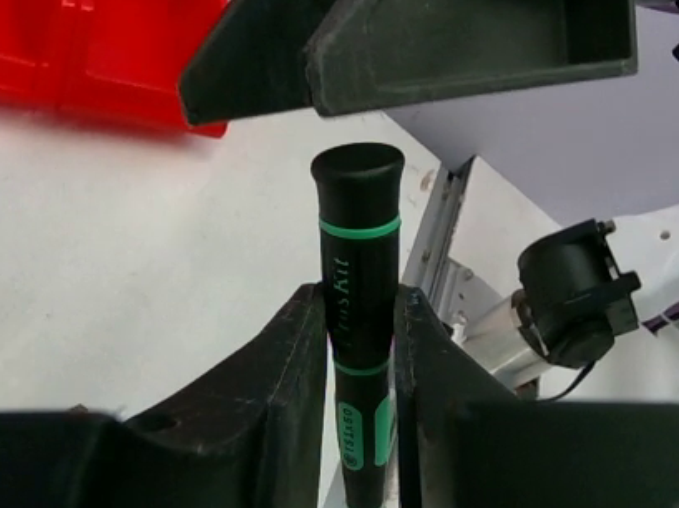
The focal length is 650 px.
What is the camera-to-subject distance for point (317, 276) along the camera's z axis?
0.509 m

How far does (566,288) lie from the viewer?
43.4 cm

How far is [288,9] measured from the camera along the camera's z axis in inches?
6.27

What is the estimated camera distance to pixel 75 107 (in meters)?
0.425

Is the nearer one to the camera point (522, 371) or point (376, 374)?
point (376, 374)

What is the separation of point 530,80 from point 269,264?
36.9cm

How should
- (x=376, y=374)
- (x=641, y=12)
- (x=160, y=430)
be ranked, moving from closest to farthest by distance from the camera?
(x=160, y=430)
(x=376, y=374)
(x=641, y=12)

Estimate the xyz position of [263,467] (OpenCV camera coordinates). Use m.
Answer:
(-0.008, 0.022, 0.070)

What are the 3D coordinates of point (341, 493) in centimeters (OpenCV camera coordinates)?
(0.2, 15.2, 41.7)

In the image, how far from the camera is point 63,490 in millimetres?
36

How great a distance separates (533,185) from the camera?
2.493ft

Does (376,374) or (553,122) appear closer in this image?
(376,374)

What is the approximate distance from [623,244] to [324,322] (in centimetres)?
35.6

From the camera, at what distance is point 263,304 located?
0.462 m

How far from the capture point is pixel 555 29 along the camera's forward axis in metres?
0.142

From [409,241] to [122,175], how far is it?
0.267 m

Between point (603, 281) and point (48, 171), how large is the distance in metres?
0.368

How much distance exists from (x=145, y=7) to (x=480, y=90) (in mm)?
499

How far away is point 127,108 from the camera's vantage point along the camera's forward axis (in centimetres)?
44.4

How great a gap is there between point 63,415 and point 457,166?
2.480 feet

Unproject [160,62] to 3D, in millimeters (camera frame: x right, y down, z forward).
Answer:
(-143, -154, 525)

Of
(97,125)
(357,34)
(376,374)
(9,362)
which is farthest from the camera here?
(97,125)

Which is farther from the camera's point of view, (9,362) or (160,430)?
(9,362)
